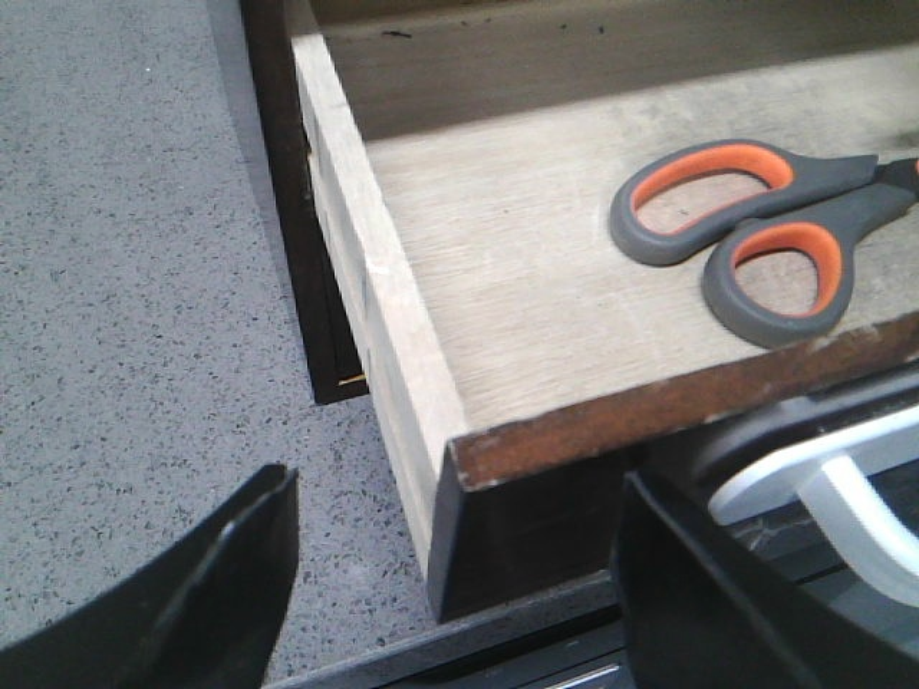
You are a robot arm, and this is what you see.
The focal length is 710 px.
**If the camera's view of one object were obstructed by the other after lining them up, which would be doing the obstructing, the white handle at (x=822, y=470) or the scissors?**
the white handle

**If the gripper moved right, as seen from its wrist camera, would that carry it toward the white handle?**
yes

